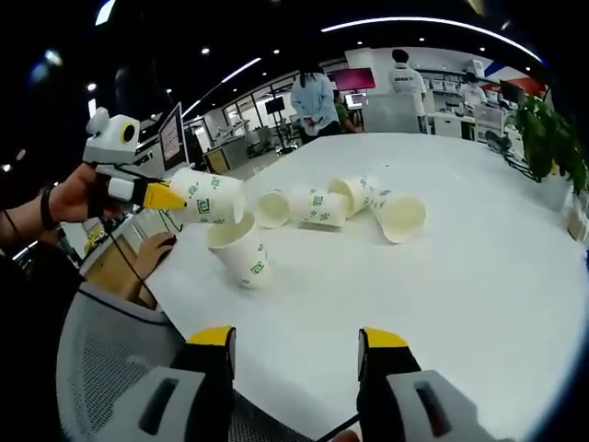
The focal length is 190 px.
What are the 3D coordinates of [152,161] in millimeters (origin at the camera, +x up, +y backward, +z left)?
(2259, -4436, 4433)

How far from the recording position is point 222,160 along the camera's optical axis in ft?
14.409

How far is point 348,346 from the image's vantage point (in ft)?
0.550

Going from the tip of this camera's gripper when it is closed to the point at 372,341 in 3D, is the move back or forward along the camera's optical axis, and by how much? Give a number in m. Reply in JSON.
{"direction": "back", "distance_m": 0.040}

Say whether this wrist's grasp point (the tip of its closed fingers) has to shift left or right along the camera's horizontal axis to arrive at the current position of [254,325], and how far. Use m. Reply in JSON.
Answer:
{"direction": "left", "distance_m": 0.063}

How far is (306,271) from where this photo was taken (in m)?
0.272

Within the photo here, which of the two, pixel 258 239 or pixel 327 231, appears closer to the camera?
pixel 258 239

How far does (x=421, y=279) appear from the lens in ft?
0.656

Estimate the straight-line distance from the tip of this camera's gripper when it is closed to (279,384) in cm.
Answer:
10.1

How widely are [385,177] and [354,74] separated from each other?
2642 mm

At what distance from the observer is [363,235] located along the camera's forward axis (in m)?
0.298

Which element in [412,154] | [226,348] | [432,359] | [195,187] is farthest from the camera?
[412,154]

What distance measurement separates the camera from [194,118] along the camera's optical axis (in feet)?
15.477

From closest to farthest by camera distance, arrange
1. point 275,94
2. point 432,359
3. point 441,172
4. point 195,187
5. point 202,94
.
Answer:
point 432,359
point 195,187
point 441,172
point 202,94
point 275,94

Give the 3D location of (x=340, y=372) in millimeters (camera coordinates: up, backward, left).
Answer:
(-132, -148, -42)

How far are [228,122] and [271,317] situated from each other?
640.0 cm

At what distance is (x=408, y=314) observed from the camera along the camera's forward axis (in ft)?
0.567

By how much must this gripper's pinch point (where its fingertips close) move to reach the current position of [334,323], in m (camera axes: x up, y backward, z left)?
(-0.043, -0.067, -0.031)

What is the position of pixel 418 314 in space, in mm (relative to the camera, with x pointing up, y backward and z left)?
(-87, -167, -133)

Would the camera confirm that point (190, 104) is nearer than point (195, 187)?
No

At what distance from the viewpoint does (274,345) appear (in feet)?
0.621

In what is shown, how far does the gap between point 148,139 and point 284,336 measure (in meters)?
6.865

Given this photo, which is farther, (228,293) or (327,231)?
(327,231)

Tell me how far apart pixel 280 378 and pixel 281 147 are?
4.961 meters

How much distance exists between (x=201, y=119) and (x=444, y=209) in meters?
6.672

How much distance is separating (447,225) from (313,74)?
5.897ft

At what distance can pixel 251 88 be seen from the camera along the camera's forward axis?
14.188 feet
